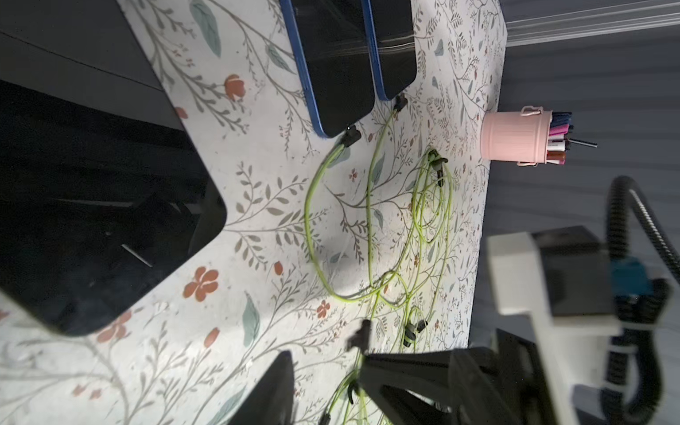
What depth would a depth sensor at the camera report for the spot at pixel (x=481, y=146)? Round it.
around 56cm
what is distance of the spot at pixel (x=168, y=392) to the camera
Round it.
around 15cm
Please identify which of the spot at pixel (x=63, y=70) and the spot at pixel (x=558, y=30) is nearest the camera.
the spot at pixel (x=63, y=70)
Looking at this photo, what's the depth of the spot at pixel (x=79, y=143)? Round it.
around 11cm
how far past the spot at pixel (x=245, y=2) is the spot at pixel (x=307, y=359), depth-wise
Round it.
around 8cm
